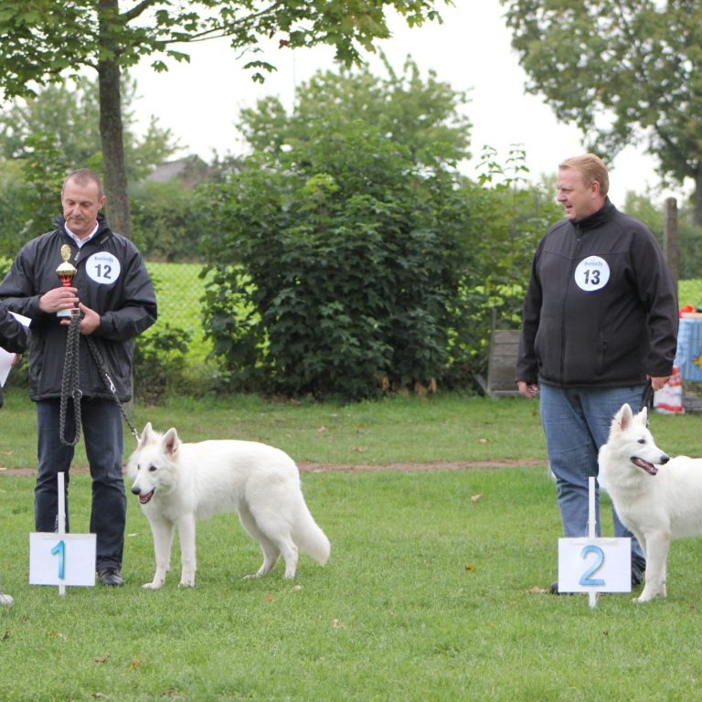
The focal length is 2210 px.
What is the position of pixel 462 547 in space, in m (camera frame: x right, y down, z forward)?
(0.75, 1.31, 14.79)

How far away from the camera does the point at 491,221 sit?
1358 inches

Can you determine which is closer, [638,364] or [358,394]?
[638,364]

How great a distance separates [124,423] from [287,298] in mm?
5894

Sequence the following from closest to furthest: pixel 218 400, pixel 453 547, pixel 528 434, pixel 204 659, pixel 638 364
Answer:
pixel 204 659, pixel 638 364, pixel 453 547, pixel 528 434, pixel 218 400

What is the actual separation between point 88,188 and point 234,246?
67.5 feet

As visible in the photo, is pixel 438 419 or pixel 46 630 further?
pixel 438 419

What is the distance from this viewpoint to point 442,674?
29.1ft

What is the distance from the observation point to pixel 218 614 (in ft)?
35.5

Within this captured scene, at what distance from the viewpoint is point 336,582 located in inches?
496

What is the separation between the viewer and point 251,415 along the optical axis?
1176 inches

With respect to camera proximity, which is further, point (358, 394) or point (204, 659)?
point (358, 394)

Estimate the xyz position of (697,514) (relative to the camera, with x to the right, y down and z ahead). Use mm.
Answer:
(1862, 876, 11867)

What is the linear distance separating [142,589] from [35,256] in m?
1.94

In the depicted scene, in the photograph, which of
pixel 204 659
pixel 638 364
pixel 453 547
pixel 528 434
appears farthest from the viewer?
pixel 528 434

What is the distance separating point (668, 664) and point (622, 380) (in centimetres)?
299

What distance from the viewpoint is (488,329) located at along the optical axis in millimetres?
34625

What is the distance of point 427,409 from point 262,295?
3.44 m

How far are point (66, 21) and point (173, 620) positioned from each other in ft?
43.1

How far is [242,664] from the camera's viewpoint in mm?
9070

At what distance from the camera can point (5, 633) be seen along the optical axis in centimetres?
1002

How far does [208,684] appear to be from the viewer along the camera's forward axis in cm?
854

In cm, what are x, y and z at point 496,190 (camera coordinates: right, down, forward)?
(227, -250, 3444)
